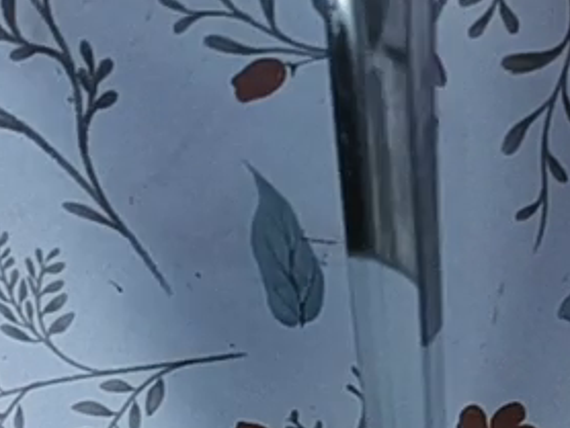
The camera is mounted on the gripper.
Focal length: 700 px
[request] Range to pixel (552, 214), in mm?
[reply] 127 mm
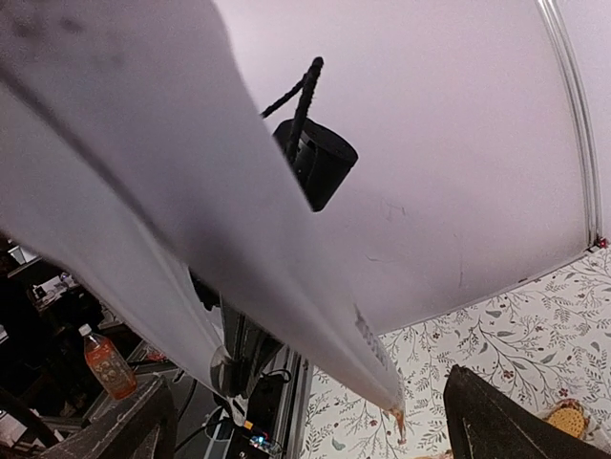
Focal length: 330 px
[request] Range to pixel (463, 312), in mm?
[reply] 544 mm
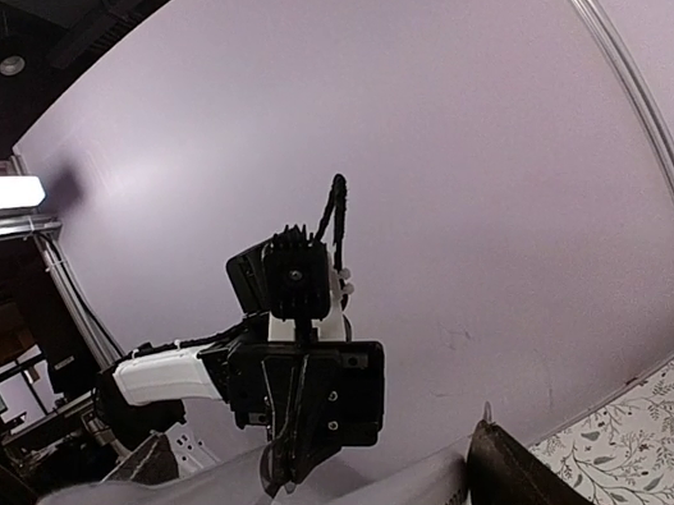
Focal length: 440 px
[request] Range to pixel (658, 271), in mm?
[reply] 597 mm
